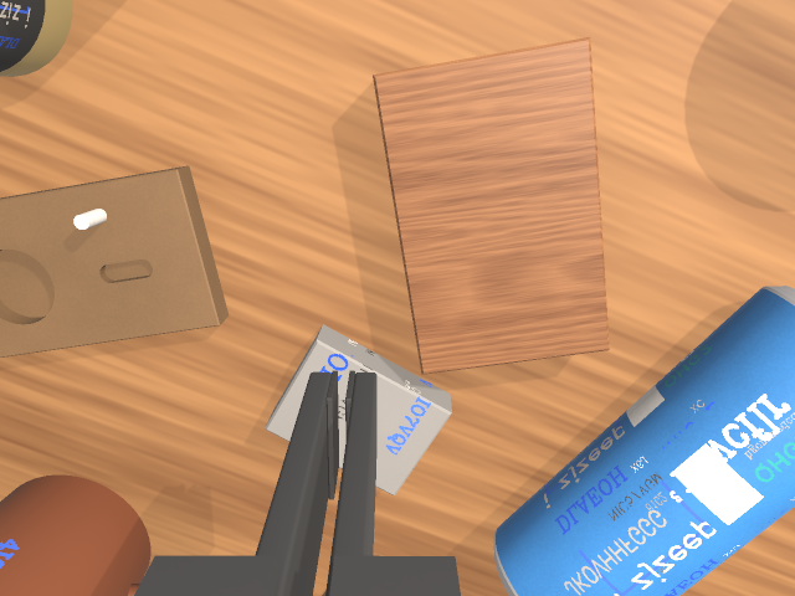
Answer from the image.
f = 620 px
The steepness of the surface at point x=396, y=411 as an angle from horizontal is 0 degrees.
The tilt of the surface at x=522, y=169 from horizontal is 0 degrees.
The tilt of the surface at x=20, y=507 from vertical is 3 degrees.
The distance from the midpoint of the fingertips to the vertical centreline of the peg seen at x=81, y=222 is 9.5 cm.
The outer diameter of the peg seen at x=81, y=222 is 0.5 cm.
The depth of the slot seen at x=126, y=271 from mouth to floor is 0.3 cm.
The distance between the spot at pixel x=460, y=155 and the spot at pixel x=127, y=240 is 11.3 cm.
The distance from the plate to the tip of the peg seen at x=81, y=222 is 1.2 cm.
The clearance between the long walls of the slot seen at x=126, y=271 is 0.7 cm.
